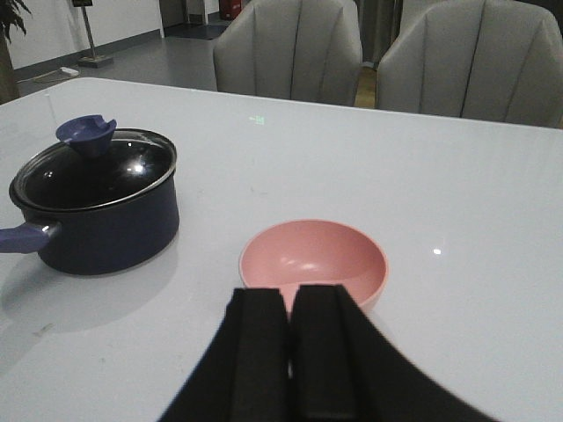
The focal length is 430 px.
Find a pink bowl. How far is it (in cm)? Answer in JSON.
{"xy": [297, 252], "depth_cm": 45.3}
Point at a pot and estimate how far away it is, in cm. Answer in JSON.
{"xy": [94, 200], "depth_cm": 42.5}
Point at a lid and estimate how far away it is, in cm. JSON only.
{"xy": [59, 179], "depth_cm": 45.3}
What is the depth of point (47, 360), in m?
0.372
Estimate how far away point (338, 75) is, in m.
1.307
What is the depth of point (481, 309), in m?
0.417
